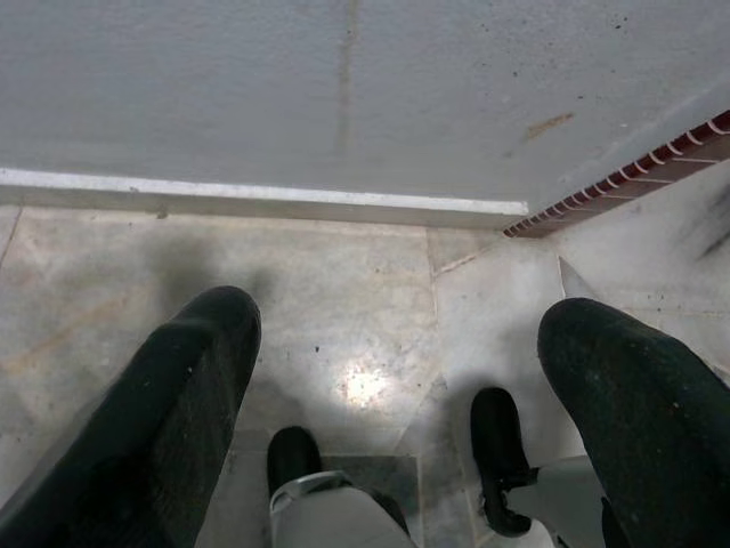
Depth check: is the point at column 170, row 328 in front of the point at column 348, row 226 from the camera's point of view?
Answer: yes
Would you say the point at column 31, row 355 is behind the point at column 353, row 73, depth-wise, from the camera's view?
Answer: yes
How far away from the viewer does the point at column 648, row 118 sit?
Answer: 37.6cm
